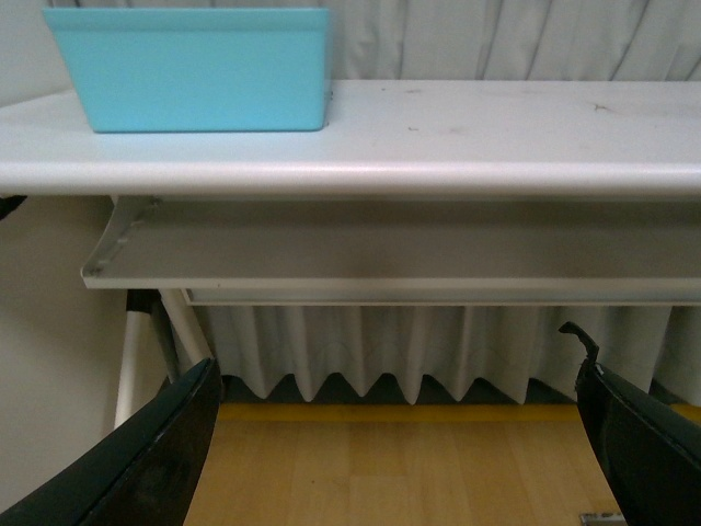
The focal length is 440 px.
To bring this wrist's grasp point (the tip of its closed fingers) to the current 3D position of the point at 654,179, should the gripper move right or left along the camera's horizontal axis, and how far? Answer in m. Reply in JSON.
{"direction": "right", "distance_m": 0.246}

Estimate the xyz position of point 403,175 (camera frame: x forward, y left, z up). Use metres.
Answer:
(0.365, -0.045, 0.078)

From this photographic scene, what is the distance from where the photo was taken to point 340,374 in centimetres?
96.9

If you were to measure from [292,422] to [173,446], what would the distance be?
0.873 meters

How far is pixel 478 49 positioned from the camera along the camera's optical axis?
2.110 ft

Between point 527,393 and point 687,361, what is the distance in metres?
0.307

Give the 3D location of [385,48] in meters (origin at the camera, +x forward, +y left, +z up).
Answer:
(0.644, -0.052, 0.326)

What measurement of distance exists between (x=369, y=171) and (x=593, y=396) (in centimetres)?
29.6

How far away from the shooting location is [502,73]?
67.3cm

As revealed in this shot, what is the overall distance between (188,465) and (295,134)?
1.260 ft

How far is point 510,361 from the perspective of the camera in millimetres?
900

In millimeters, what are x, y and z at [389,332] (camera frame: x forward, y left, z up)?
(905, -81, -130)

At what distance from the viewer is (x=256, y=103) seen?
433mm

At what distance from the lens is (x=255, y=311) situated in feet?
2.855

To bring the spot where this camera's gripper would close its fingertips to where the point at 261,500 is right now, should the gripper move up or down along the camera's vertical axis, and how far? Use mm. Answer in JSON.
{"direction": "down", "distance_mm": 406}

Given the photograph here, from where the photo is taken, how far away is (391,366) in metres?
0.934

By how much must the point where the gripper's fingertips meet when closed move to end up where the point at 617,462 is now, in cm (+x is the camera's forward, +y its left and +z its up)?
(-1.7, -4.3, -1.6)

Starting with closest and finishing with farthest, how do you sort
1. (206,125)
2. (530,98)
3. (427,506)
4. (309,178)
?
(309,178)
(206,125)
(530,98)
(427,506)

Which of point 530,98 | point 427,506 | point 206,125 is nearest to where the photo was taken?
point 206,125

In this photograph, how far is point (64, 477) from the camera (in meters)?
0.065

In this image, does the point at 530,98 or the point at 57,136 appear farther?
the point at 530,98

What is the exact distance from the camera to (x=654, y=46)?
63.8cm

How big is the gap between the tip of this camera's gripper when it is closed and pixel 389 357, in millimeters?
846

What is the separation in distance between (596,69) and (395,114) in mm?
379

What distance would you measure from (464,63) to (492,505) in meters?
0.761

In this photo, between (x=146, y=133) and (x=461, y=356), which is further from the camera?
(x=461, y=356)
